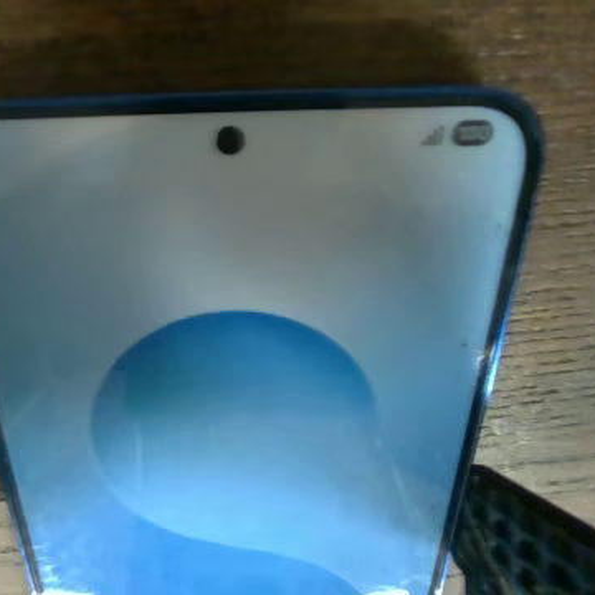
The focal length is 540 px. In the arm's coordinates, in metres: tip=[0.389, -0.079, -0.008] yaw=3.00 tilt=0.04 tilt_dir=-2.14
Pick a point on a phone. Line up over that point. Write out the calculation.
Phone: pixel (232, 255)
Going straight down, the gripper lands at: (215, 488)
Error right in the picture ≈ 0.001 m
Error up in the picture ≈ 0.047 m
Picture right, in the arm's axes = (cos(yaw), sin(yaw)) = (cos(3.00), sin(3.00)) = (-0.990, 0.141)
Picture up, in the arm's axes = (-sin(yaw), cos(yaw)) = (-0.141, -0.990)
Move = error right × picture right + error up × picture up = 0.001 × (-0.990, 0.141) + 0.047 × (-0.141, -0.990) = (-0.008, -0.046) m
Goal = tip + move = (0.389, -0.079) + (-0.008, -0.046) = (0.381, -0.125) m
Distance to move = √((-0.008)² + (-0.046)²) = 0.047 m
Already lined up (within 0.02 m)? 0.047 ≥ 0.02, so no
